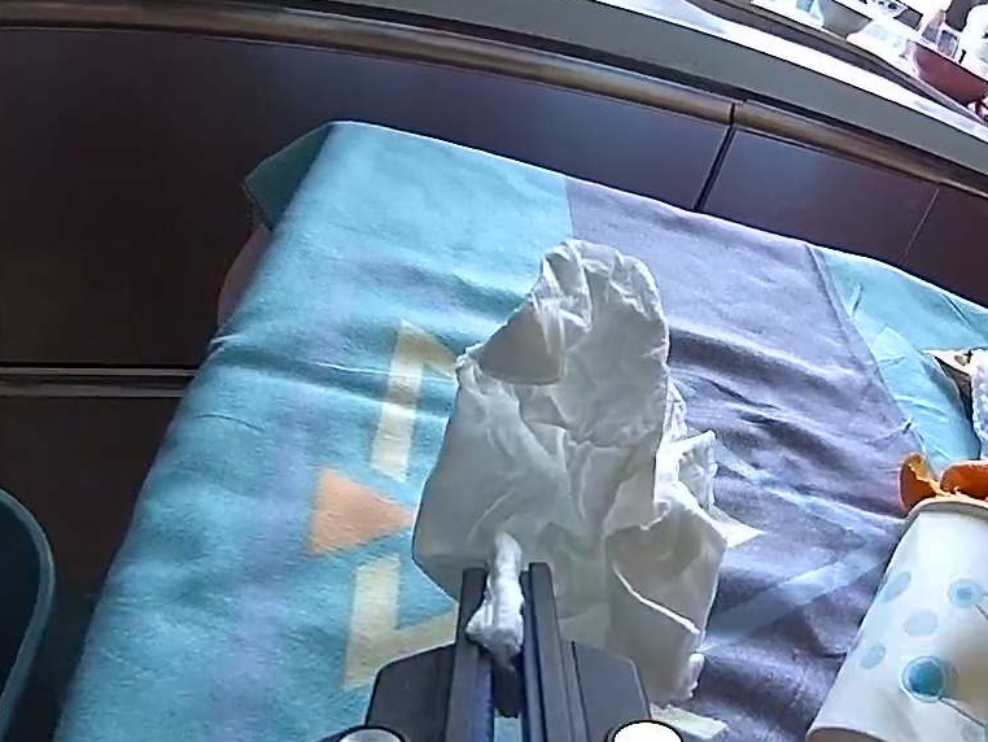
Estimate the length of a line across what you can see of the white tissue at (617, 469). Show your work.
Physical size: about 4.9 cm
Opposite edges: (449, 422), (712, 496)
Size in the image = sqrt((712 - 449)^2 + (496 - 422)^2) = 273 px
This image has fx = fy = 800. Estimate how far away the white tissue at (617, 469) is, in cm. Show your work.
Depth = focal length * physical size / size in the image = 800 * 4.9 / 273 = 14.4 cm
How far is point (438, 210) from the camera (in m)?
0.367
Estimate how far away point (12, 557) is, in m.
0.233
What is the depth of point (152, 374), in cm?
63.9
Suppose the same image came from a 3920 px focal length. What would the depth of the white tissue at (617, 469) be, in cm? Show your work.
Depth = focal length * physical size / size in the image = 3920 * 4.9 / 273 = 70.4 cm
